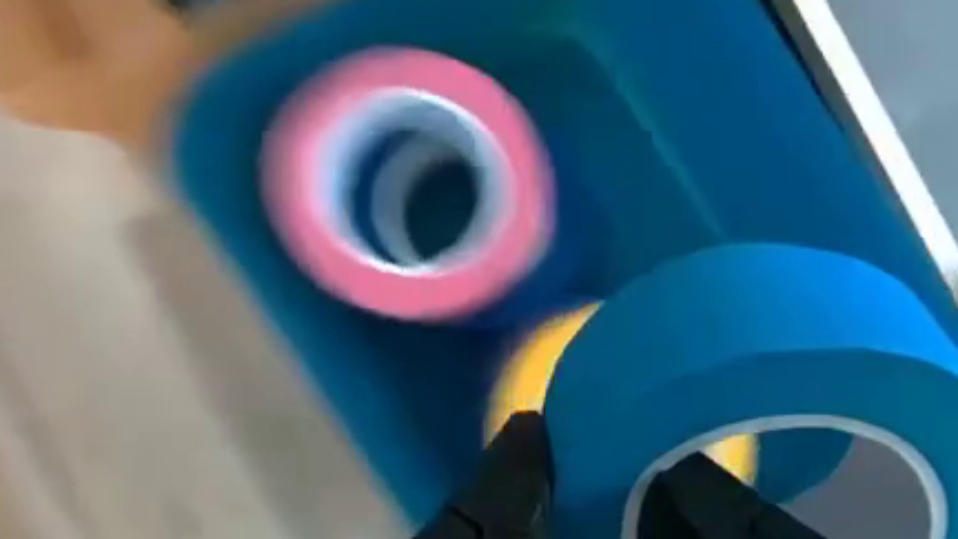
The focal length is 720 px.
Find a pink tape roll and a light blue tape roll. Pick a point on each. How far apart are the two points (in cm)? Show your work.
Pink tape roll: pixel (389, 92), depth: about 16.5 cm
Light blue tape roll: pixel (763, 338), depth: about 7.4 cm
Gap in the image plane: about 7.7 cm
Depth gap = 16.5 - 7.4 = 9.1 cm
Straight-line distance = sqrt(gap in the image plane^2 + depth gap^2) = sqrt(7.7^2 + 9.1^2) = 11.9 cm
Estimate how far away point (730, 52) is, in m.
0.210
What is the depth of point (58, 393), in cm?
20.2
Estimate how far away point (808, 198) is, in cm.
21.1
